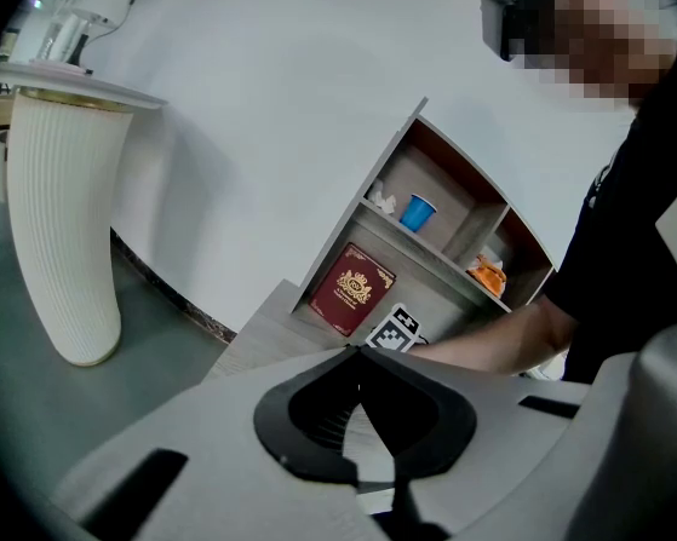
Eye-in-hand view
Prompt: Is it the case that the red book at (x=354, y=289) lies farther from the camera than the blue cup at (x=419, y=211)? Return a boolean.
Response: true

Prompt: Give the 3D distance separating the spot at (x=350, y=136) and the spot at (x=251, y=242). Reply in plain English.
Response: Straight line: 43.9cm.

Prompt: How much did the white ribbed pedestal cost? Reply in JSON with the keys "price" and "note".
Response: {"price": null, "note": "The price can't be told from the photo."}

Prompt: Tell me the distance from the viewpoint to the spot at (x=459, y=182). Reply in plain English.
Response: 42.1cm.

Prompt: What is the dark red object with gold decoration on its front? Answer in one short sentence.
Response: It looks like a book with an ornate gold emblem on its cover.

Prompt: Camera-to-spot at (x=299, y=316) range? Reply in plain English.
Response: 50.1cm from the camera.

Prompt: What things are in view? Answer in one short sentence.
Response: In view are a white ribbed pedestal, a shelf unit, a blue cup, a dark red book, a black-and-white patterned marker, an orange item, a person in black, and the gripper.

